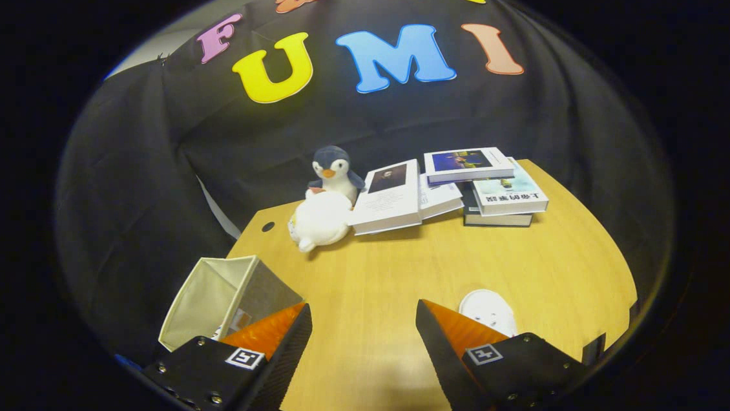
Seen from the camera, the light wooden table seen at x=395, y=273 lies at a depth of 39.9 cm.
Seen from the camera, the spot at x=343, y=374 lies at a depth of 23.3 cm.
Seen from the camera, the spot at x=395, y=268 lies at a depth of 41.2 cm.
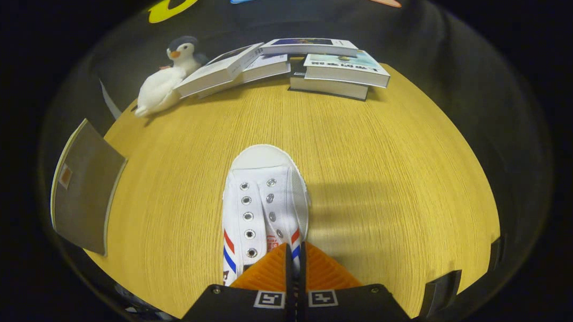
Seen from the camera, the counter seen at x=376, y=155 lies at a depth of 23.1 cm.
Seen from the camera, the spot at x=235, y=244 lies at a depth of 12.8 cm.
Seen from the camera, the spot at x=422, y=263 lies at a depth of 12.6 cm.
